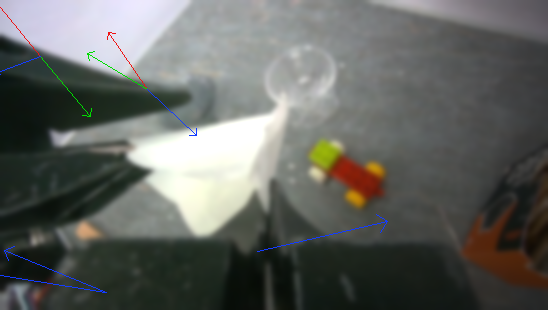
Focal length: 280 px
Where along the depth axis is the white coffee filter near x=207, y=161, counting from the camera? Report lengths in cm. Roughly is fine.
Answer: 14 cm
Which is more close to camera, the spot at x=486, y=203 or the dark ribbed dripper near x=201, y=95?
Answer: the spot at x=486, y=203
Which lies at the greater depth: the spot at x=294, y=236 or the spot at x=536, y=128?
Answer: the spot at x=536, y=128
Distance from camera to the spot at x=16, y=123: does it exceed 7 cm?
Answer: yes
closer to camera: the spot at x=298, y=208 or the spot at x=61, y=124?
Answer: the spot at x=61, y=124
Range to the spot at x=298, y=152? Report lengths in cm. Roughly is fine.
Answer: 45 cm
